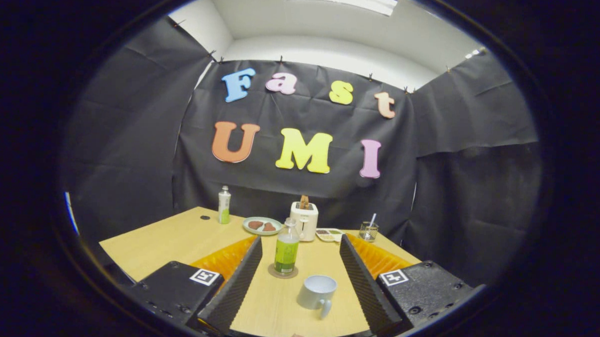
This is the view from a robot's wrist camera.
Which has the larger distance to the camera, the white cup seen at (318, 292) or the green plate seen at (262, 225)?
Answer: The green plate.
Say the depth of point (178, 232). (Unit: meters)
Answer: 0.443m.
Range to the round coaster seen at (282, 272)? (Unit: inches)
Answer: 14.5in.
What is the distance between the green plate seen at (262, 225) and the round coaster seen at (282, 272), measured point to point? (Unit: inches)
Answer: 15.9in.
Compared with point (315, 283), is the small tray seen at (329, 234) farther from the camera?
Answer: Yep.
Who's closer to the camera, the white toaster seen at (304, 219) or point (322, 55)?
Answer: The white toaster seen at (304, 219).
